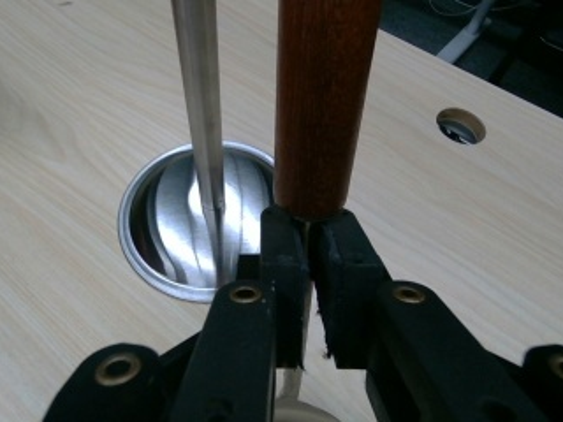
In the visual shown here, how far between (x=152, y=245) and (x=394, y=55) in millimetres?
334

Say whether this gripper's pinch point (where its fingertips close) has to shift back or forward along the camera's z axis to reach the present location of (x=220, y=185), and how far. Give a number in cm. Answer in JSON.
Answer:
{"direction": "forward", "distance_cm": 15.5}

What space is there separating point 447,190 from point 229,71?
243mm

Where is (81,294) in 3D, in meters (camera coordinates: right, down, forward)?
(-0.139, 0.058, 0.261)

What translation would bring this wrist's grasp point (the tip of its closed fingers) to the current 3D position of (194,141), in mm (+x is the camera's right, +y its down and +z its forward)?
(-57, -47, 111)

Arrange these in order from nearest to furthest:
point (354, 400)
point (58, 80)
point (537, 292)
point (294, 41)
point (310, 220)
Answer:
point (294, 41), point (310, 220), point (354, 400), point (537, 292), point (58, 80)

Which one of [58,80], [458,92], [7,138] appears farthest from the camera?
[458,92]

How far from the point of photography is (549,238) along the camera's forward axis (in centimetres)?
32.5

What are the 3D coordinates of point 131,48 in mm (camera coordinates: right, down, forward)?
(-159, -172, 397)

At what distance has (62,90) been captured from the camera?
360 mm

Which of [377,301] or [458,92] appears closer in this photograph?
[377,301]

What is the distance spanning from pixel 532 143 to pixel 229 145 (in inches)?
11.60

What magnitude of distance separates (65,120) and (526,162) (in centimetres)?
43.1

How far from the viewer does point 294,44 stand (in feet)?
0.23

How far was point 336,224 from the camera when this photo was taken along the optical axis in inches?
3.52

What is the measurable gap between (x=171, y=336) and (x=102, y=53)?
305 mm

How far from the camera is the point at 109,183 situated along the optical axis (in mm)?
311

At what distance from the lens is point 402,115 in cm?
38.3

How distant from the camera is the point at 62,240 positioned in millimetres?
281

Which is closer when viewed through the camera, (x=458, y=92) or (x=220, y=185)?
(x=220, y=185)

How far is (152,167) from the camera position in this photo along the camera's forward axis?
315 millimetres

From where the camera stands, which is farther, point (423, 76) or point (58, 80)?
point (423, 76)

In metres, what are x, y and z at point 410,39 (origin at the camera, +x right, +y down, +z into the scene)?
(0.470, -0.625, 1.400)

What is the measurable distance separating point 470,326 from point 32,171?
1.200 feet

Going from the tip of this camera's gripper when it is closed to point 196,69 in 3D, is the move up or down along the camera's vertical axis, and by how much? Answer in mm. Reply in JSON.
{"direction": "up", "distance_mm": 74}

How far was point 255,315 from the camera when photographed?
0.07 metres

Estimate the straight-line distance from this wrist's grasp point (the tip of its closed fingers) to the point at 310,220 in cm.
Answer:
2.0
